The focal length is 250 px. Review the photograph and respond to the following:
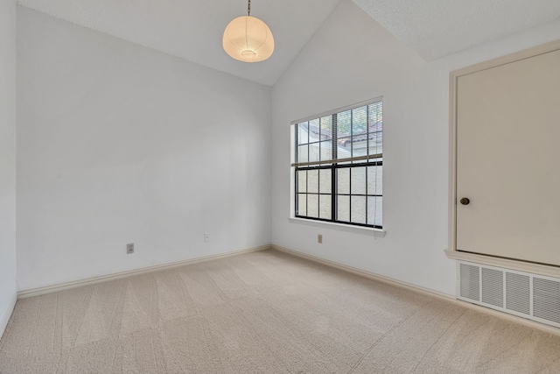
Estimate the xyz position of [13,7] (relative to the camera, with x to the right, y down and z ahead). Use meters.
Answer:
(-2.45, -1.65, 2.32)

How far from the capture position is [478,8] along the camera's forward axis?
1747 millimetres

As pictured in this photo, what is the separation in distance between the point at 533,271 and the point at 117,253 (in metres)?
3.98

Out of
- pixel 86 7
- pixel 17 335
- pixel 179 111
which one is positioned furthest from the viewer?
pixel 179 111

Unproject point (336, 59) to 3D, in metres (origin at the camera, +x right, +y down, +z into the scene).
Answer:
(0.74, -1.67, 3.30)

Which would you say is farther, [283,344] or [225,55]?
[225,55]

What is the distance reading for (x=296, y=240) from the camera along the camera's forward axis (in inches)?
153

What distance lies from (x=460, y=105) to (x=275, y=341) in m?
2.50

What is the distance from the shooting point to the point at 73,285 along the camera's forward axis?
2678 mm

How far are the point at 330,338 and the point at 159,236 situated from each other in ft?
8.03

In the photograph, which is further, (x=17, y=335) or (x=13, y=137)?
(x=13, y=137)

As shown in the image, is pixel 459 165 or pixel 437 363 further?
pixel 459 165

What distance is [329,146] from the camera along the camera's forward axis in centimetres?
354

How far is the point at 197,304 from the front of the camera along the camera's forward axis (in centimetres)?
233

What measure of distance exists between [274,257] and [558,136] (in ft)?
10.5

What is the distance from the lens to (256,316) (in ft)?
6.90

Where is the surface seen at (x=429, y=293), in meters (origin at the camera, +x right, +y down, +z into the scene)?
(1.46, 1.04, 2.46)

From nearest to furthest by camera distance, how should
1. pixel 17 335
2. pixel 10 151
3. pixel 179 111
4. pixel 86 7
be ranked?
pixel 17 335 < pixel 10 151 < pixel 86 7 < pixel 179 111

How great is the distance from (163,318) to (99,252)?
136 centimetres

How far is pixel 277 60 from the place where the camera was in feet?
12.6

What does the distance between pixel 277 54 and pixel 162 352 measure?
3.73 m

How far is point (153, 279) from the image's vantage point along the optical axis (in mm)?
2916

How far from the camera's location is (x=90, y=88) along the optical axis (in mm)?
2770
